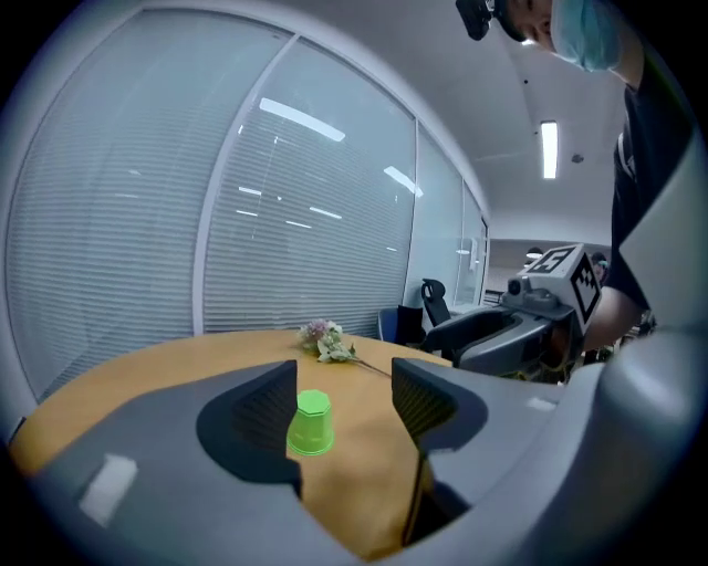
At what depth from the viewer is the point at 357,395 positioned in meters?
0.313

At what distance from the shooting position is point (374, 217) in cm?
86.9

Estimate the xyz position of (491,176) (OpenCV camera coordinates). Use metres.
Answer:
(2.765, -2.078, 2.392)

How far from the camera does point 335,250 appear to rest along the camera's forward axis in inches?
29.64

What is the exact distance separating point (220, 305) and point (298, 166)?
618mm

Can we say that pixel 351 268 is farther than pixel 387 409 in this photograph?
Yes

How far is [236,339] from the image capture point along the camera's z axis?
44.9cm

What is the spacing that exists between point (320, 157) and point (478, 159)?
3.181m

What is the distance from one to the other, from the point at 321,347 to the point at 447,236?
1.592 meters

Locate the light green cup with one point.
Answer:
(311, 421)

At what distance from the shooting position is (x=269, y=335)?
1.754ft

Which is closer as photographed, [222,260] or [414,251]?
[222,260]

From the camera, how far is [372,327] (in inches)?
37.84

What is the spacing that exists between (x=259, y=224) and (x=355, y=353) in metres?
0.549

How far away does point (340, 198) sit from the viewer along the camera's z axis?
73.1 centimetres

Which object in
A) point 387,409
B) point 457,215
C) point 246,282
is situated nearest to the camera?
point 387,409

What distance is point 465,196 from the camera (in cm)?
181.3

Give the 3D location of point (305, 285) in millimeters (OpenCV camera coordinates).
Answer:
(-192, 19, 686)
